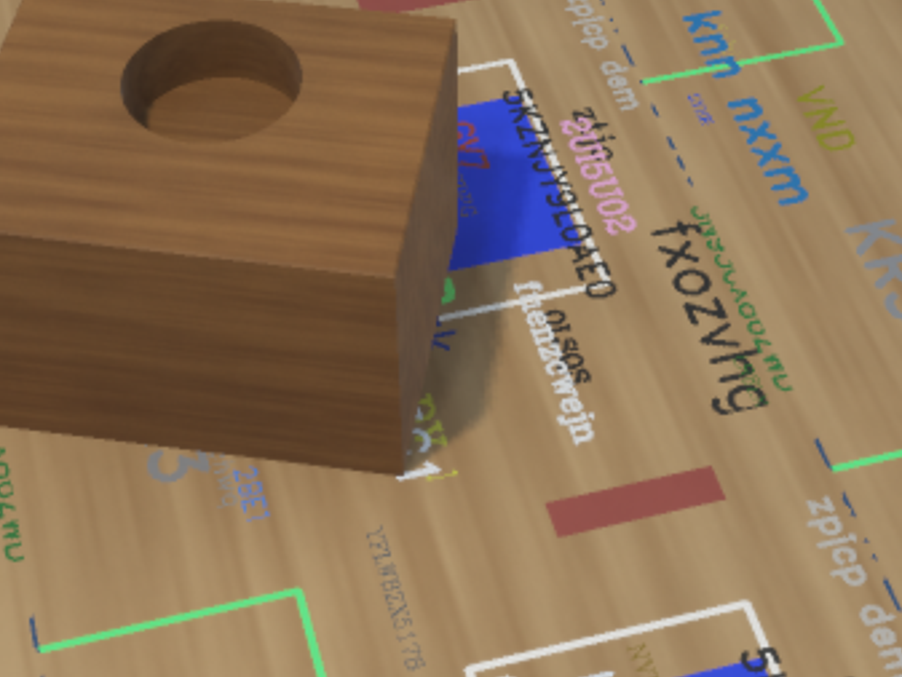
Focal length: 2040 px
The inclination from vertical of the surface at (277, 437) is 0 deg.
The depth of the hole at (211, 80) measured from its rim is 16 mm.
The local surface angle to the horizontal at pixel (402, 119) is 0 deg.
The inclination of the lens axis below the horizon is 49 deg.
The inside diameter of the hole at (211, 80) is 37 mm.
